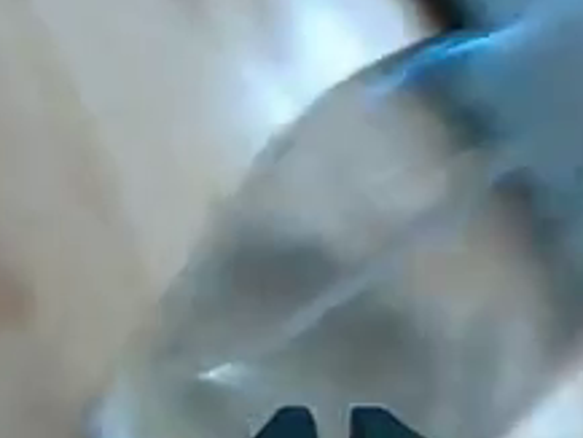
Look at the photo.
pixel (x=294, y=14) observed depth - 460 mm
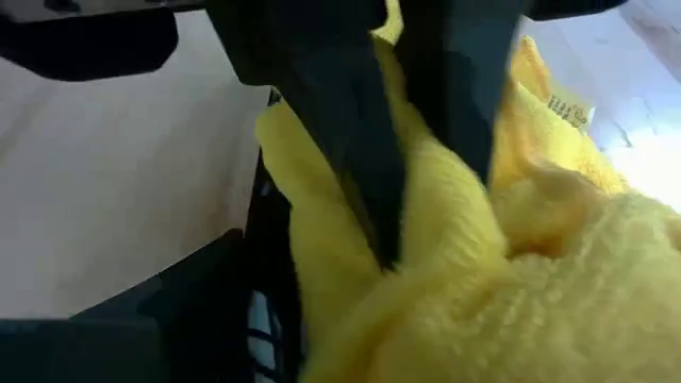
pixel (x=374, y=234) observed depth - 70 mm
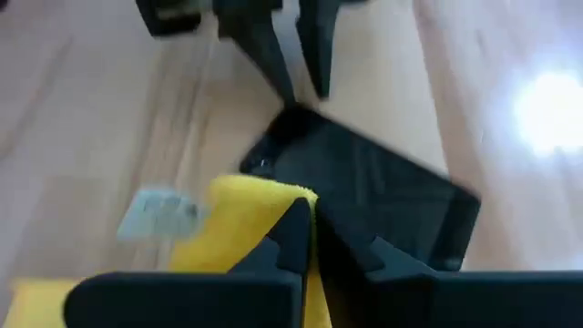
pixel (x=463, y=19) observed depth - 280 mm
